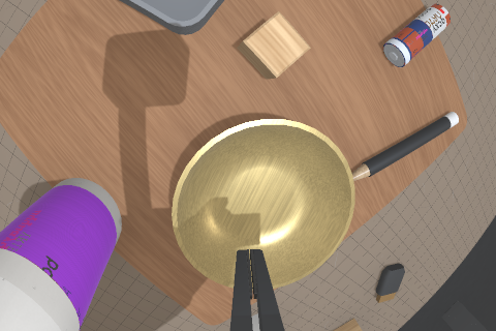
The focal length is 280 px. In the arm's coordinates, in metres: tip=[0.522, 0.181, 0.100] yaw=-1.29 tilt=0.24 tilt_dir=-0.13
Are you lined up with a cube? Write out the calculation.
Cube: pixel (274, 47)
Spot straight below the gripper: (232, 196)
Error right in the picture ≈ 0.020 m
Error up in the picture ≈ 0.094 m
Picture right, in the arm's axes = (cos(yaw), sin(yaw)) = (cos(-1.29), sin(-1.29)) = (0.277, -0.961)
Picture up, in the arm's axes = (-sin(yaw), cos(yaw)) = (0.961, 0.277)
Move = error right · picture right + error up · picture up = 0.020 · (0.277, -0.961) + 0.094 · (0.961, 0.277) = (0.096, 0.007) m
Goal = tip + move = (0.522, 0.181) + (0.096, 0.007) = (0.618, 0.188) m
Distance to move = √(0.096² + 0.007²) = 0.096 m
Lined up (within 0.02 m)? 0.096 ≥ 0.02, so no
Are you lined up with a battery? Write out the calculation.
Battery: pixel (416, 35)
Spot straight below the gripper: (232, 196)
Error right in the picture ≈ 0.127 m
Error up in the picture ≈ 0.120 m
Picture right, in the arm's axes = (cos(yaw), sin(yaw)) = (cos(-1.29), sin(-1.29)) = (0.277, -0.961)
Picture up, in the arm's axes = (-sin(yaw), cos(yaw)) = (0.961, 0.277)
Move = error right · picture right + error up · picture up = 0.127 · (0.277, -0.961) + 0.120 · (0.961, 0.277) = (0.150, -0.089) m
Goal = tip + move = (0.522, 0.181) + (0.150, -0.089) = (0.672, 0.092) m
Distance to move = √(0.150² + (-0.089)²) = 0.174 m
Lined up (within 0.02 m)? 0.174 ≥ 0.02, so no
